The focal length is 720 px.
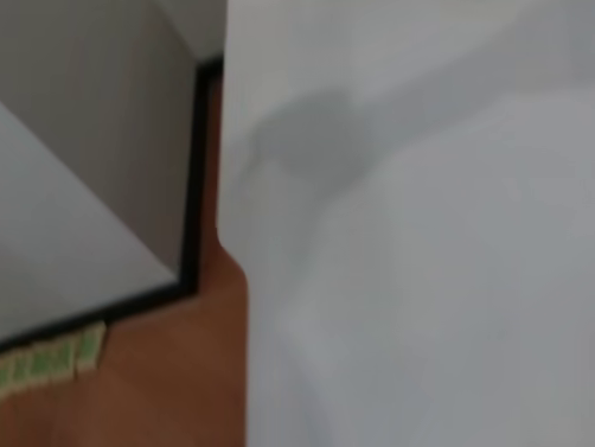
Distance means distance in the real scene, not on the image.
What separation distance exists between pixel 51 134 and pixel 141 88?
361 millimetres

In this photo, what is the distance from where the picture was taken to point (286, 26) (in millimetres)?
597

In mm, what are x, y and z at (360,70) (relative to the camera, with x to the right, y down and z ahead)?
(46, -110, 520)

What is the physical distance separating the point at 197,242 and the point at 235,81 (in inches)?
41.47

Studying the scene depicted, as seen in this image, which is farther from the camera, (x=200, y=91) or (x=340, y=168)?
(x=200, y=91)

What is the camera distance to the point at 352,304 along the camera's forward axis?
0.394 meters

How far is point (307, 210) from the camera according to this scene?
0.454 metres

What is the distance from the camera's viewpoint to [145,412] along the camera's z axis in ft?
4.551

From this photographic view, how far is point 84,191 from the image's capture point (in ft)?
4.230

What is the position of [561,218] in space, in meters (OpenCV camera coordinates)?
(0.136, -0.002, 0.372)

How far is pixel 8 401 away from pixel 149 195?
0.566 metres

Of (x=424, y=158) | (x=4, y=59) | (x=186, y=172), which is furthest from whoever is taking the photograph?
(x=186, y=172)

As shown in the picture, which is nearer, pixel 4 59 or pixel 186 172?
pixel 4 59

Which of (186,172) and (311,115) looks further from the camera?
(186,172)

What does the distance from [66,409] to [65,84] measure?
66.1 cm

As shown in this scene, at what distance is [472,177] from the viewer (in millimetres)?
415

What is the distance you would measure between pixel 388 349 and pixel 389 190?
11.0 centimetres

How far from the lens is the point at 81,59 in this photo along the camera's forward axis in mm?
1365

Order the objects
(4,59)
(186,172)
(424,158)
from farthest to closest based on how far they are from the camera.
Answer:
(186,172) → (4,59) → (424,158)

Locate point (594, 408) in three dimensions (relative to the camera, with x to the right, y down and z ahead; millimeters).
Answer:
(126, 79, 305)

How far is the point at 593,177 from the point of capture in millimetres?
380

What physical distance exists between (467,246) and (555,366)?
0.085m

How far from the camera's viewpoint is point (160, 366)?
1440 millimetres
